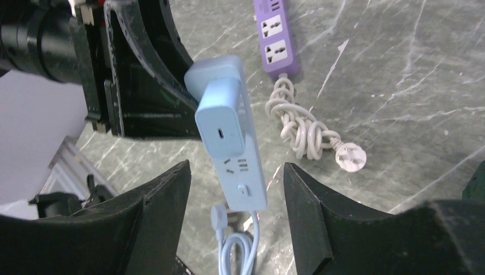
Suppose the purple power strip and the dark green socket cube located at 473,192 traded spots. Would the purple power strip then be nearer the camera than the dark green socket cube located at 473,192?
yes
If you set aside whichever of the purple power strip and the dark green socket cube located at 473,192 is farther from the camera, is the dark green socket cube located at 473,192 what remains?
yes
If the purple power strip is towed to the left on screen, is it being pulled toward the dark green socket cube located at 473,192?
no
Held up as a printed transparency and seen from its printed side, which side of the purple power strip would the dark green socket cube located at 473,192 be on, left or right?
right
